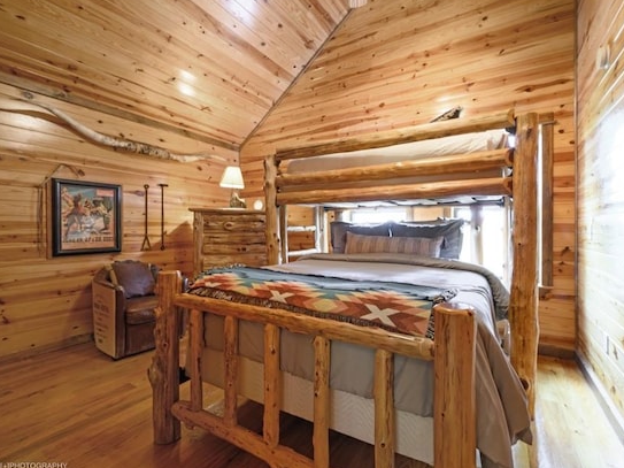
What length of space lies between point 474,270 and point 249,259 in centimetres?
219

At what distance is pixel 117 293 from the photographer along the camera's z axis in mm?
2724

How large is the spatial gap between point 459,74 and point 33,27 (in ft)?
11.9

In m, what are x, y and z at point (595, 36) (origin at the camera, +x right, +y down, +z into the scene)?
(1.95, -1.35, 2.05)

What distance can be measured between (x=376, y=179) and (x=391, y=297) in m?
1.15

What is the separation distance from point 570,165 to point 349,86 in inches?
95.6

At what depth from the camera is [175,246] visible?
12.9ft

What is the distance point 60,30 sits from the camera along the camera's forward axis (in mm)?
2482

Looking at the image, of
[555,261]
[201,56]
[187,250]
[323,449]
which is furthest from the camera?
[187,250]

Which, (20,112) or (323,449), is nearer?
(323,449)

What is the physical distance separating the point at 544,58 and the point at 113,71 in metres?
3.91

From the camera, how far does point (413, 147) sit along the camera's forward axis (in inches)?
79.9

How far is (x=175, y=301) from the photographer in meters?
1.64

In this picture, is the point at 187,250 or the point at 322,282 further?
the point at 187,250

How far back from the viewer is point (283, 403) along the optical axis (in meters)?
1.36

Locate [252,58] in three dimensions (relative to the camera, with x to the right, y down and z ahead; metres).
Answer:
(-0.66, -1.97, 3.51)

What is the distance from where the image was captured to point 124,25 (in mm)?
2670

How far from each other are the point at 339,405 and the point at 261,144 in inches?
154

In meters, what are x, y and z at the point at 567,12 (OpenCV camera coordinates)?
(2.19, -1.91, 2.58)

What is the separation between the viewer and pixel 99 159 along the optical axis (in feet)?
10.5

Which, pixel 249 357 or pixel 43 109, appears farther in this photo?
pixel 43 109

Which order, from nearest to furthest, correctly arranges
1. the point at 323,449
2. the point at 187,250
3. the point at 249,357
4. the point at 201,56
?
the point at 323,449, the point at 249,357, the point at 201,56, the point at 187,250

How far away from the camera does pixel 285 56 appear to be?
3.74 metres
